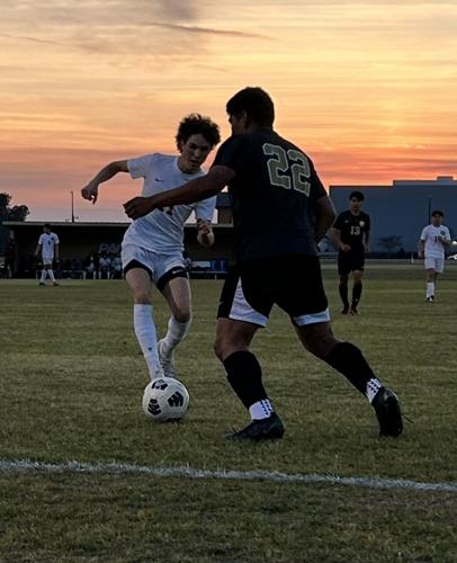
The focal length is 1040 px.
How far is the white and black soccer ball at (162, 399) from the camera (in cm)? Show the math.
Endpoints: (142, 399), (189, 399)
Actual size ≈ 31.6 cm
Apparent size = 189 - 142 = 47 px
Depth = focal length · actual size / apparent size = 1040 · 31.6 / 47 = 699.2 cm
